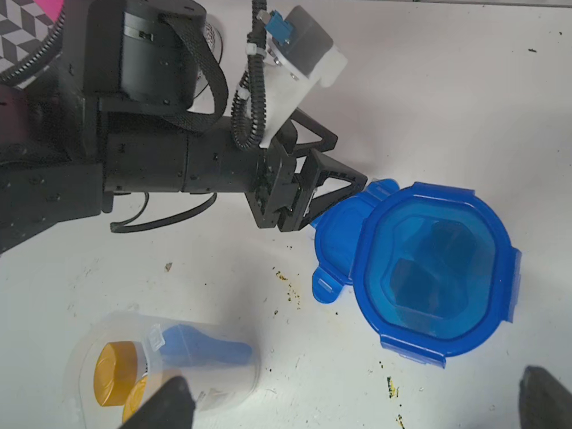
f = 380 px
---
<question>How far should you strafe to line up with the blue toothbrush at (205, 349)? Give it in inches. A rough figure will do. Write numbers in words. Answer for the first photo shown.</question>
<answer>Four inches left</answer>
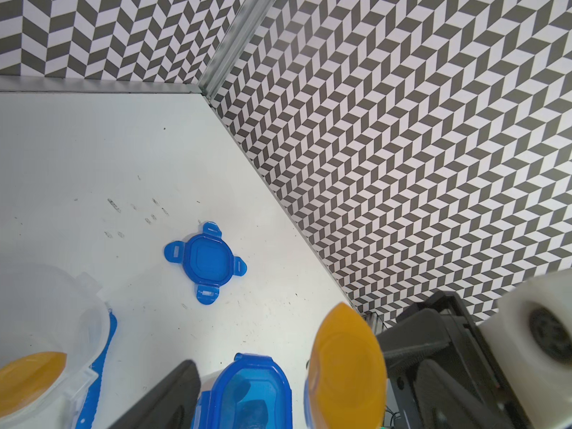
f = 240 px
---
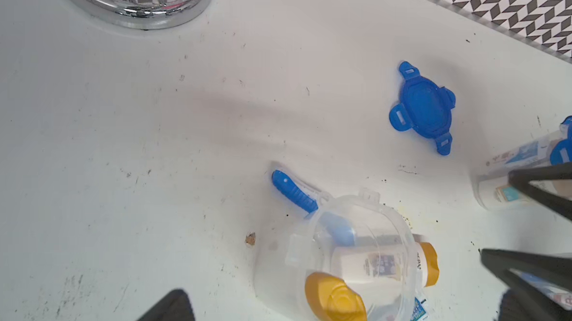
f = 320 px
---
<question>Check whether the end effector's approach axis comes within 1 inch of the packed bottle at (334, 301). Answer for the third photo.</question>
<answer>No</answer>
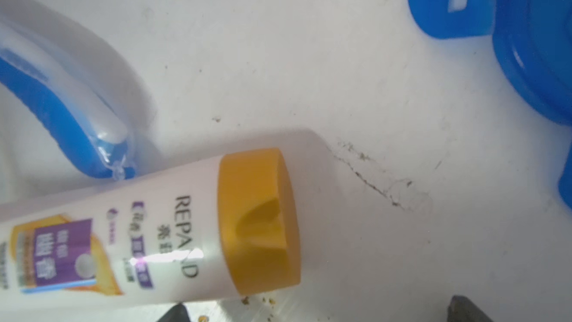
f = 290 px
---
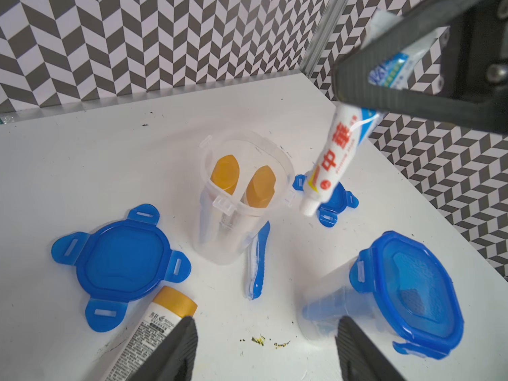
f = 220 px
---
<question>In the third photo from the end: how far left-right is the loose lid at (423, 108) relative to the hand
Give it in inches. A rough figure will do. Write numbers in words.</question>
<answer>Five inches right</answer>
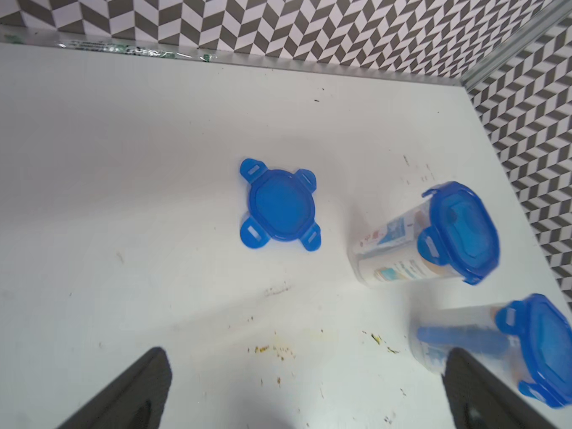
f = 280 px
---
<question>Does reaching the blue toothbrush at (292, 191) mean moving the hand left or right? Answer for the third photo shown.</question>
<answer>Left</answer>
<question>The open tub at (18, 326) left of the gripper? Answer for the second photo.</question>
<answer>Yes</answer>
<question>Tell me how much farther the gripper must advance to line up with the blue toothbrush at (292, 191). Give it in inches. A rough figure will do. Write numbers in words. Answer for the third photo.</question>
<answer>Eight inches</answer>
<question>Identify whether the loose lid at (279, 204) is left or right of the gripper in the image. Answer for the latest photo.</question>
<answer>Left</answer>
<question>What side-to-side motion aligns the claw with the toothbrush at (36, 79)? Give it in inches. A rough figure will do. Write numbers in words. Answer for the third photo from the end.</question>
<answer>Four inches left</answer>
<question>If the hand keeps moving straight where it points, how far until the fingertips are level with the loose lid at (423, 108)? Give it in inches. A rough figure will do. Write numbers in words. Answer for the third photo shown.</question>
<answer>Thirteen inches</answer>
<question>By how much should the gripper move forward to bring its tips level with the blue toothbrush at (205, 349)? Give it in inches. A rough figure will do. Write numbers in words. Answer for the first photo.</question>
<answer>Six inches</answer>
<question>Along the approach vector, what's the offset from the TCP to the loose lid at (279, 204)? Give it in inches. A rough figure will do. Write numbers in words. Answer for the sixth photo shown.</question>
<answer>Nine inches</answer>
